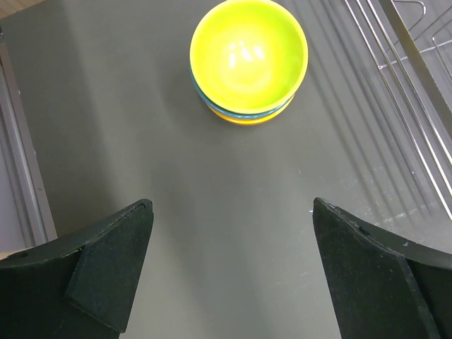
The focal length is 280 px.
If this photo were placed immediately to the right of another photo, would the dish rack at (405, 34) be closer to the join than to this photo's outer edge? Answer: no
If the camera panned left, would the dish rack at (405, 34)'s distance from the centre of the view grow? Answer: yes
